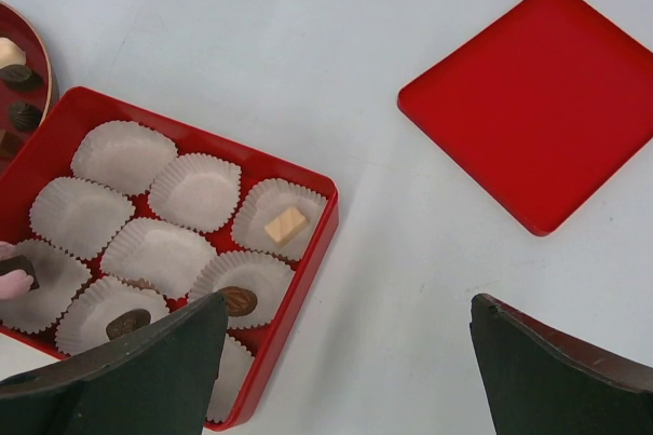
Operator: Exercise: find the lateral displacement from the fingertips to the red box at x=44, y=159. Use cm. No need to be exact. Number only. Positive means right.
Robot: -26
Operator: Exercise: find the lateral displacement from the fingertips to the dark round chocolate at x=241, y=300. Use cm. No need to be exact. Number only. Positive means right.
Robot: -9
Operator: Exercise: find the lateral displacement from the fingertips to the red square lid at x=543, y=105. Use cm. No need to be exact. Number only. Count right as positive.
Robot: 20
Operator: Exercise: find the lateral displacement from the fingertips to the tan cube at x=291, y=221. Use cm. No need to be exact. Number only. Count right as positive.
Robot: -5
Operator: Forward gap along the gripper's pointing direction between gripper tips and the red box at x=44, y=159 (cm)? No need to be exact. Number only.
Robot: 20
Operator: In the approach direction, what's the distance between the fingertips and the dark round chocolate at x=241, y=300 (cm)? No need to be exact. Number only.
Robot: 11
